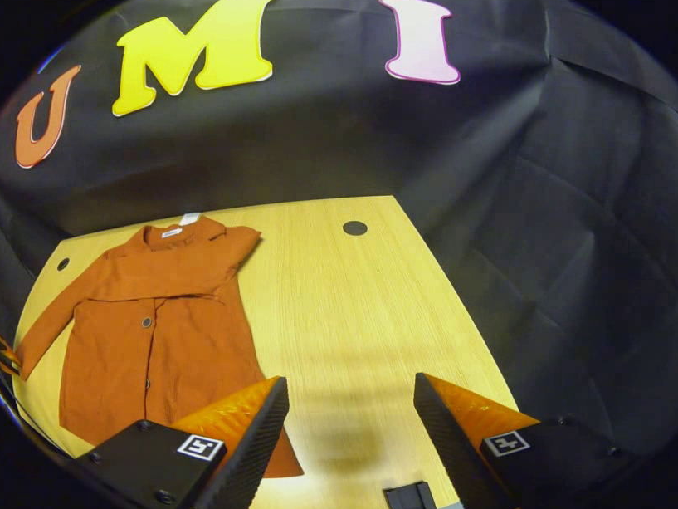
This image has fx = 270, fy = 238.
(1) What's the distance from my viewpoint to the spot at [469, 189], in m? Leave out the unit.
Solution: 0.706
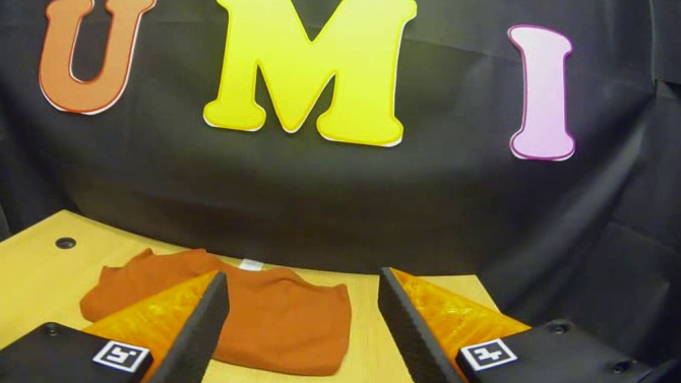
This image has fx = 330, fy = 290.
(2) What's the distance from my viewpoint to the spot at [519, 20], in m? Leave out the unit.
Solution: 0.538
